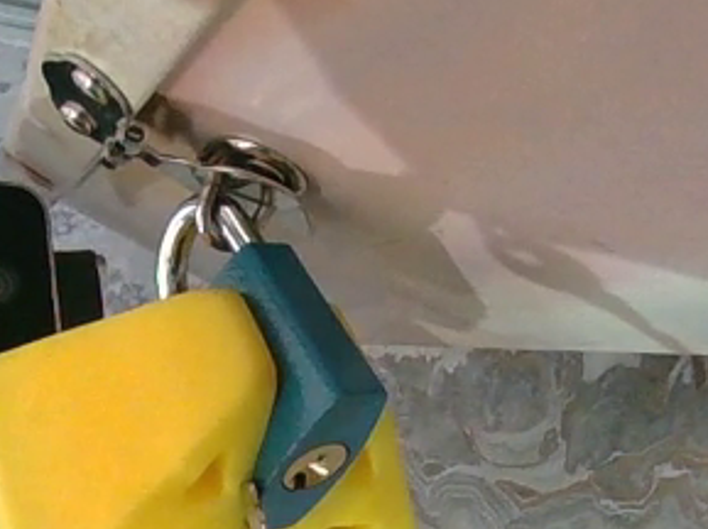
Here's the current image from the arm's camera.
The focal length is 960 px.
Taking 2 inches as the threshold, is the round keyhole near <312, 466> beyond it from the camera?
yes
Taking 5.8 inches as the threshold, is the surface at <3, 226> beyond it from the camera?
yes
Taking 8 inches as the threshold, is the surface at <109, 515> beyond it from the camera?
no
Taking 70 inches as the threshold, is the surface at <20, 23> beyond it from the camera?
no
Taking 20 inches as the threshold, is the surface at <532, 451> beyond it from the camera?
no
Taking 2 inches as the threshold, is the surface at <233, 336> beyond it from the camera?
yes
